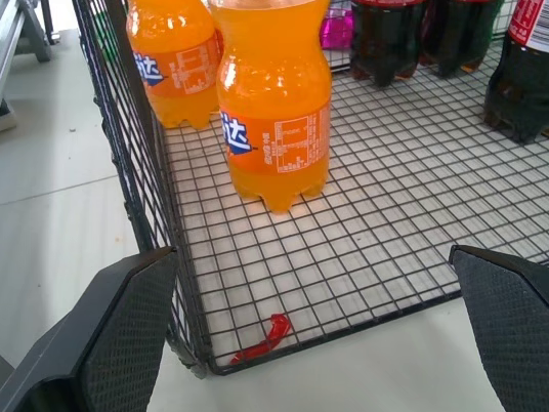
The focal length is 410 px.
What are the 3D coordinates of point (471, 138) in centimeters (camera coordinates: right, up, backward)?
(14.3, 4.9, -29.1)

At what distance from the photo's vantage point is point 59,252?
0.238m

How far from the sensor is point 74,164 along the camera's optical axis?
304mm

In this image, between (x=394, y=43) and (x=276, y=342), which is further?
(x=394, y=43)

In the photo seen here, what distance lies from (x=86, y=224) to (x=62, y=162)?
0.081 metres

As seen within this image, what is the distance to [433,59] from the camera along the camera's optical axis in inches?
14.00

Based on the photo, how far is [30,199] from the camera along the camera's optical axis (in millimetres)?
277

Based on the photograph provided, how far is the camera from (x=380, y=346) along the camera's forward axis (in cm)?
17.6

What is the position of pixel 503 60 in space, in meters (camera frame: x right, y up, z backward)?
(0.153, 0.097, -0.268)

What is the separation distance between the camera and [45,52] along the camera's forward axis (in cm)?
45.1

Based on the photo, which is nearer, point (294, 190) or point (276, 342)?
point (276, 342)

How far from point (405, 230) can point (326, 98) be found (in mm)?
86

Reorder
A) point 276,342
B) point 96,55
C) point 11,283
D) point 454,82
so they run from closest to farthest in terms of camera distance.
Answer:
point 96,55, point 276,342, point 11,283, point 454,82

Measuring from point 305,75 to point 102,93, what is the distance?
0.114m

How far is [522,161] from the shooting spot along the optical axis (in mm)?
267

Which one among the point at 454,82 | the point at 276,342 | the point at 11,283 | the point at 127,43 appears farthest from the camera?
the point at 454,82

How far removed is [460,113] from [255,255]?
20.9 centimetres

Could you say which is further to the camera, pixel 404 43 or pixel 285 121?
pixel 404 43

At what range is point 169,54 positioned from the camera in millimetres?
281

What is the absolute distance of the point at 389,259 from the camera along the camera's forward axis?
0.697 ft

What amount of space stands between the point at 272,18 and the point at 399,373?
0.163m

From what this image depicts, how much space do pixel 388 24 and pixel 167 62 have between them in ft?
0.558

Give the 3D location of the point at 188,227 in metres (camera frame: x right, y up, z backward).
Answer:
(-0.052, -0.013, -0.247)
